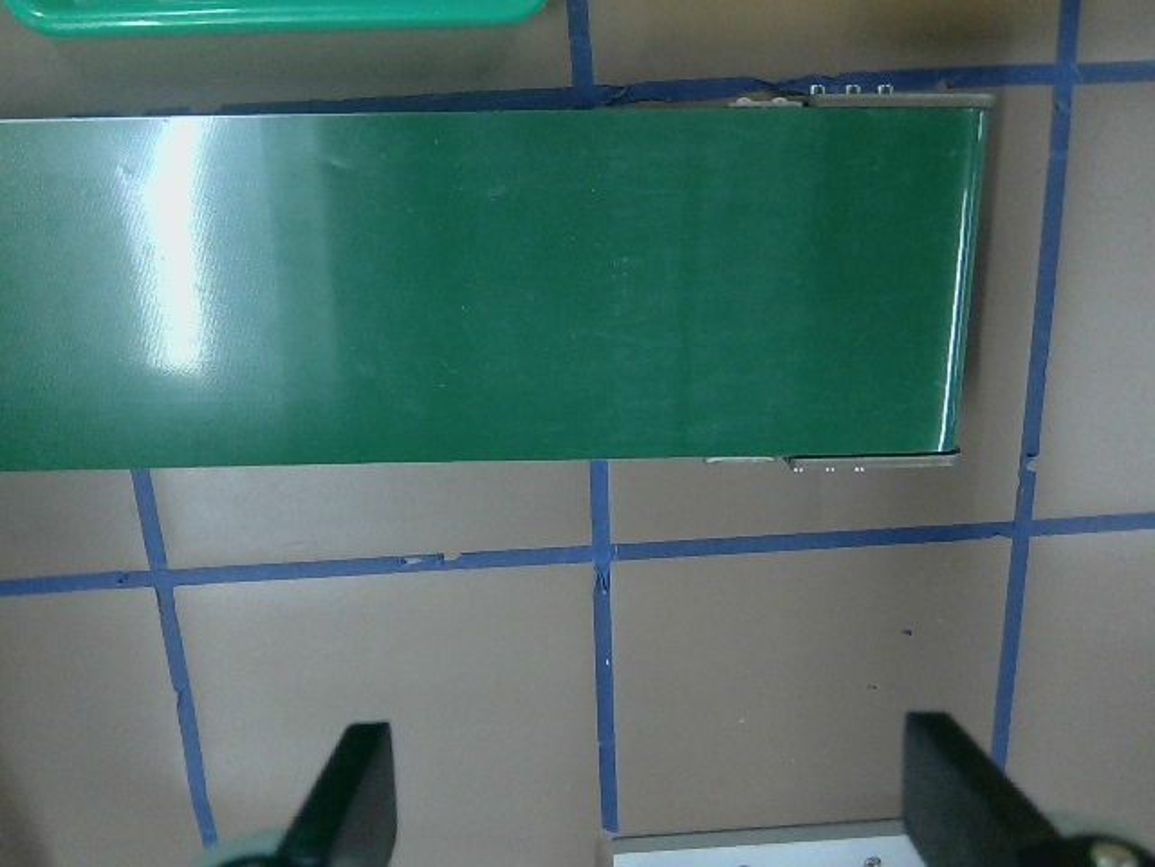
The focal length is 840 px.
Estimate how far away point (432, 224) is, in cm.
35.5
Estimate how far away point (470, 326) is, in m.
0.37
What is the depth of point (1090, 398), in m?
0.45
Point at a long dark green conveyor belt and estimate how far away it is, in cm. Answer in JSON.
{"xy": [616, 280], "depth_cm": 36.2}
